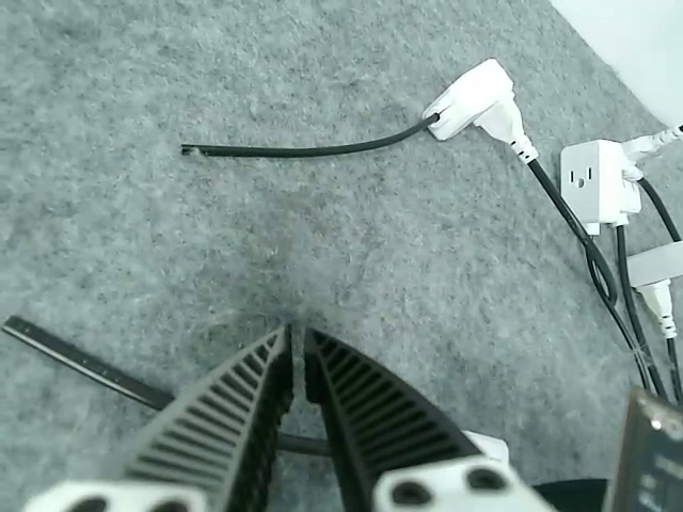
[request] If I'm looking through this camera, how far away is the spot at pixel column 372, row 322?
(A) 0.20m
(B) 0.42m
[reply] (A)
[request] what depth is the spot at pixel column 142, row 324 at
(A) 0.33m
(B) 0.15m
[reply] (B)
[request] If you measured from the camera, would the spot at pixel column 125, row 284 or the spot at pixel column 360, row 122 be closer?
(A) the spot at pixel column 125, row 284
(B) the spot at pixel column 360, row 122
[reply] (A)
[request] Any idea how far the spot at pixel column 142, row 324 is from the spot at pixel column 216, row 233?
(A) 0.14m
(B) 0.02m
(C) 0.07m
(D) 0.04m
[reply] (D)
